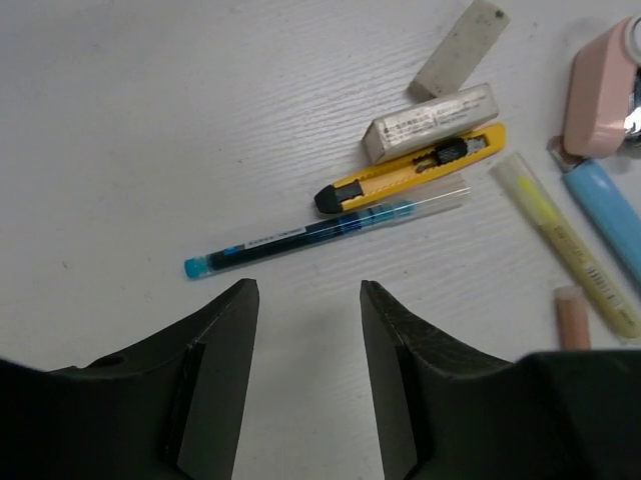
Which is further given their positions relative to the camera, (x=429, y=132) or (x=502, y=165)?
(x=502, y=165)

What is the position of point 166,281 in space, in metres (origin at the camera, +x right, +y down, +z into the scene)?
(-0.076, 0.017, 0.189)

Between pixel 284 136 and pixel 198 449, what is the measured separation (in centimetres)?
14.7

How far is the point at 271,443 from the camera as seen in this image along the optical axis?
19.3 centimetres

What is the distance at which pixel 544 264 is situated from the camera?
20.2 centimetres

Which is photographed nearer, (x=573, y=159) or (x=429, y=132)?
(x=429, y=132)

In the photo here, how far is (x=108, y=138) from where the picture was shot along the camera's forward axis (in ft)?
0.61

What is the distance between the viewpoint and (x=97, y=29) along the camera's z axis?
0.611ft

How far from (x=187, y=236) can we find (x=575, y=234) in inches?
7.57

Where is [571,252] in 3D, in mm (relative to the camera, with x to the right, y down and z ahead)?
(125, 3, 196)

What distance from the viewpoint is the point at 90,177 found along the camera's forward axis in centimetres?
18.6

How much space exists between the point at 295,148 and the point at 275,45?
0.170 feet

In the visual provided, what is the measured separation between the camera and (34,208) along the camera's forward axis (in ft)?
0.61

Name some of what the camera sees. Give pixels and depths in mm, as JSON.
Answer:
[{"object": "yellow utility knife", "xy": [411, 167], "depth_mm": 194}, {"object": "blue pen", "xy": [300, 232], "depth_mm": 185}, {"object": "pale-yellow stick", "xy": [566, 243], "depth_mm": 195}, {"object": "light-blue stick", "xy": [606, 205], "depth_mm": 197}, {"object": "beige eraser", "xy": [458, 47], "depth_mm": 186}, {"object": "pink stapler", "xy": [601, 90], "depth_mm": 180}]

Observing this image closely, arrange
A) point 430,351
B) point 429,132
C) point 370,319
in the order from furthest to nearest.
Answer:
point 429,132, point 370,319, point 430,351

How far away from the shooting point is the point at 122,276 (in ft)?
0.62

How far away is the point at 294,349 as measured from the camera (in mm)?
194

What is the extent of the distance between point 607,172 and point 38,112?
0.944ft
